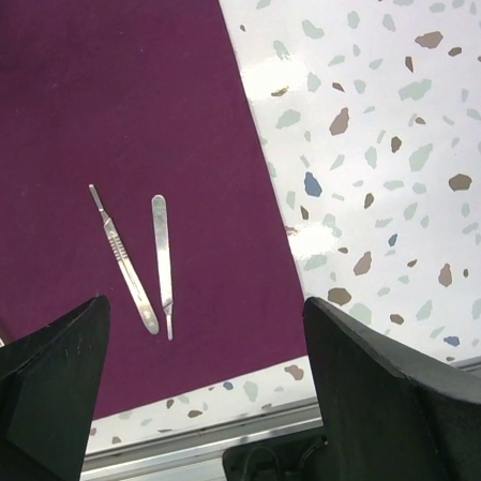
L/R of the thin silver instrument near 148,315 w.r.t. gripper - Left
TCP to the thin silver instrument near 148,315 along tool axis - 112 millimeters
